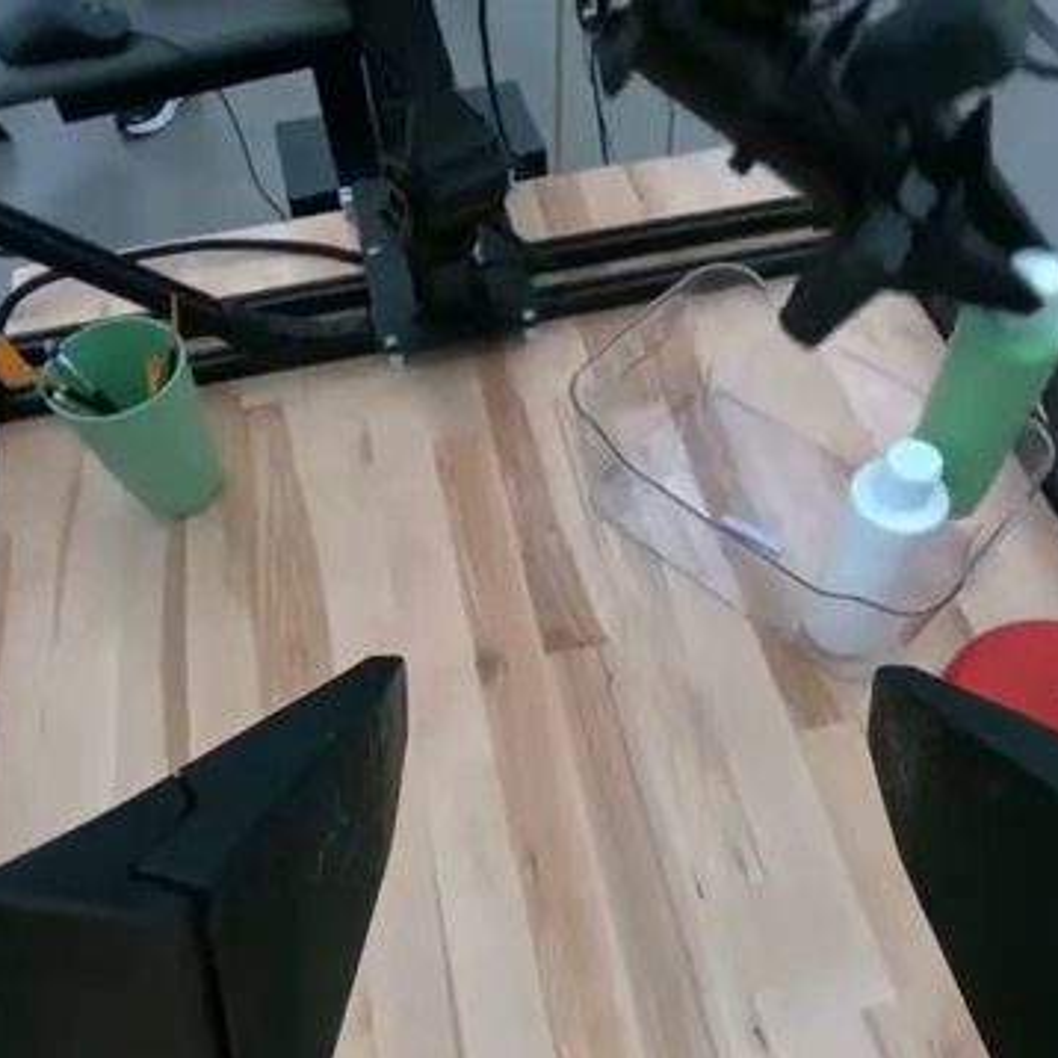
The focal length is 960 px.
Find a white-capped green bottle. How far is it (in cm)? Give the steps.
Position in the image: (991, 373)
Endpoints: (946, 349), (1036, 405)
Span in the image = √((1036 - 946)² + (405 - 349)²) = 106 px
Actual span ≈ 5.1 cm
Depth = focal length · actual span / span in the image = 960 · 5.1 / 106 = 46.2 cm
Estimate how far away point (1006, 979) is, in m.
0.081
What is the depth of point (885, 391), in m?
0.714
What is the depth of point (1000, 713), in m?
0.091
